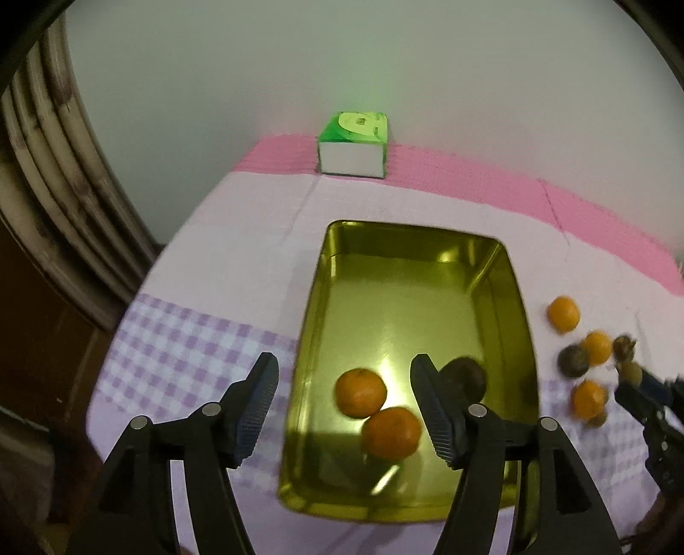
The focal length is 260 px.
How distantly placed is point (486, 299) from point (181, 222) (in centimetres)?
90.3

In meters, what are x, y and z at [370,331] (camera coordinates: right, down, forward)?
(0.024, 0.037, 0.226)

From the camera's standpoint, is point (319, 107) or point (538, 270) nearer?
point (538, 270)

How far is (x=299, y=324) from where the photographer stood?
9.09 inches

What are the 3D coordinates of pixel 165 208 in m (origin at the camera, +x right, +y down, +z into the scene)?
(-0.599, -0.273, 0.710)

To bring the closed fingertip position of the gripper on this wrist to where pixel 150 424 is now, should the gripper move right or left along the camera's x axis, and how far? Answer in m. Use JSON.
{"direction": "left", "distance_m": 0.061}

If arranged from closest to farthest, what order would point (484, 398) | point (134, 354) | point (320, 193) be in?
point (484, 398) < point (134, 354) < point (320, 193)

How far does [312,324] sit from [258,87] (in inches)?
17.95

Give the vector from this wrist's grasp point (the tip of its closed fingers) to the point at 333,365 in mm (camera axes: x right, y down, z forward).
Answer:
(-8, 28, 79)

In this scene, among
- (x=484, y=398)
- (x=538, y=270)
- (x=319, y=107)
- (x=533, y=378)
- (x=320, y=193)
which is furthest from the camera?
(x=319, y=107)

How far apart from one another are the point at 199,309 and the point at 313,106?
1.294ft

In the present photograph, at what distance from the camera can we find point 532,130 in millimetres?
309

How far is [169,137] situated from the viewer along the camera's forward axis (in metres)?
0.474

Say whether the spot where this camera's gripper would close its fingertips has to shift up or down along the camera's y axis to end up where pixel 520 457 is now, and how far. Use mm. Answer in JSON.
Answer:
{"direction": "down", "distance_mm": 20}

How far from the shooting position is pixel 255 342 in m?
0.221

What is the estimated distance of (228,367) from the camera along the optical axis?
8.16 inches

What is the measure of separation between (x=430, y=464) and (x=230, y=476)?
157 millimetres

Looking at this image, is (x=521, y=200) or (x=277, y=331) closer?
(x=277, y=331)

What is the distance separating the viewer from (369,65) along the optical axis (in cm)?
30.8

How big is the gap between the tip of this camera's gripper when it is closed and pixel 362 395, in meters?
0.052

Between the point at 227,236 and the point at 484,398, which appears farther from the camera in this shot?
the point at 227,236

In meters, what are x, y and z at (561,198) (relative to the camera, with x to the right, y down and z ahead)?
(0.417, -0.173, 0.351)

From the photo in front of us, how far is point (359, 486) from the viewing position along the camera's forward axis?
0.154 metres

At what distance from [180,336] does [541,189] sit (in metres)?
0.596

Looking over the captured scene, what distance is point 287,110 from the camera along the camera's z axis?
0.403 meters

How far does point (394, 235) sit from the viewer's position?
0.242 meters

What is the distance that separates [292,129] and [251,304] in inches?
15.00
